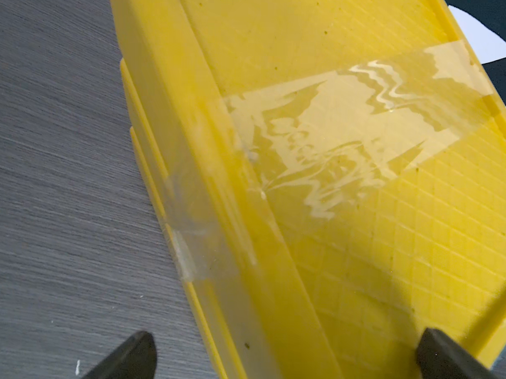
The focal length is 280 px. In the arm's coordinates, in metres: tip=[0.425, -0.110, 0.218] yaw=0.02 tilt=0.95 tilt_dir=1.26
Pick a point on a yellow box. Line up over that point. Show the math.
Yellow box: pixel (361, 213)
Where the gripper would land: (282, 347)
Offset right in the picture ≈ 0.021 m
Offset up in the picture ≈ 0.041 m
Picture right, in the arm's axes = (cos(yaw), sin(yaw)) = (cos(0.02), sin(0.02)) = (1.000, 0.020)
Picture up, in the arm's axes = (-sin(yaw), cos(yaw)) = (-0.020, 1.000)
Move = offset right × picture right + offset up × picture up = 0.021 × (1.000, 0.020) + 0.041 × (-0.020, 1.000) = (0.020, 0.041) m
Target = tip + move = (0.425, -0.110) + (0.020, 0.041) = (0.445, -0.069) m
Length of the move = √(0.020² + 0.041²) = 0.046 m
Lined up before the move (within 0.02 m)? 0.046 ≥ 0.02, so no
